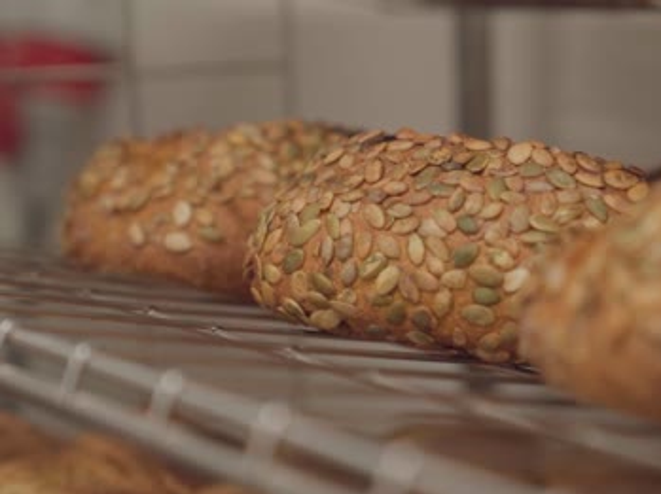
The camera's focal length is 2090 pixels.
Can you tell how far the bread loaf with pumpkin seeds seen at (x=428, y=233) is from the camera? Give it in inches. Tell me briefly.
About 32.1 inches from the camera.
